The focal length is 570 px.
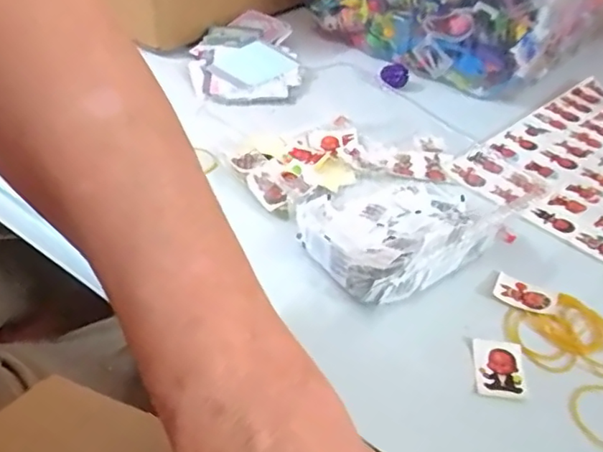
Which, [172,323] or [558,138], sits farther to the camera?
[558,138]

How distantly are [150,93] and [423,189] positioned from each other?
315 millimetres

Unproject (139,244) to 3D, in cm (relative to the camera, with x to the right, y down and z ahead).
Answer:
(-4.9, 0.6, 17.5)

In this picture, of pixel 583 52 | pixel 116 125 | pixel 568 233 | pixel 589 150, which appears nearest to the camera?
pixel 116 125

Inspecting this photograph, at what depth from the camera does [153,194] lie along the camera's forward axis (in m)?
0.18

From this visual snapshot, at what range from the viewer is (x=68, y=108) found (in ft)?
0.60

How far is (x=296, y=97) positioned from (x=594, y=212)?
29.2 cm

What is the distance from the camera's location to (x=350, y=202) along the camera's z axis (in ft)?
1.48

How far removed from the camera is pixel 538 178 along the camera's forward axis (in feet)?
1.63

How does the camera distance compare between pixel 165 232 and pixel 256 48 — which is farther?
pixel 256 48

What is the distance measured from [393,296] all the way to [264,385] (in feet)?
0.70

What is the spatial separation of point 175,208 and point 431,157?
36.8cm

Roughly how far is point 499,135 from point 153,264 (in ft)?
1.52

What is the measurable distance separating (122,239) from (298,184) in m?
0.28

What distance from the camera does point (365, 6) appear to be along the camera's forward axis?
2.143ft

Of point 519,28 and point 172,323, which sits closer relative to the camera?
point 172,323

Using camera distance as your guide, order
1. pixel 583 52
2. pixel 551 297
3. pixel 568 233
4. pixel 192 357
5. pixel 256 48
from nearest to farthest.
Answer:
1. pixel 192 357
2. pixel 551 297
3. pixel 568 233
4. pixel 256 48
5. pixel 583 52

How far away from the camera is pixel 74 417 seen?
0.872 ft

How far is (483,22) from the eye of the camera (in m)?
0.57

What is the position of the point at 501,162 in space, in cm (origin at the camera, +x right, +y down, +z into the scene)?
(18.0, -5.7, 51.0)

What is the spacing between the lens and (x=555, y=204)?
1.528ft

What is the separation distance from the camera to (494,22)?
0.56m

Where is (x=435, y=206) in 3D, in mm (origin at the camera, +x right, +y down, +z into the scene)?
(106, -16, 451)
